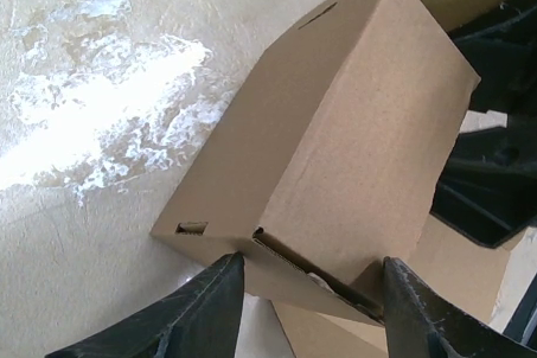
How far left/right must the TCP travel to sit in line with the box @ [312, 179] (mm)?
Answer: 1mm right
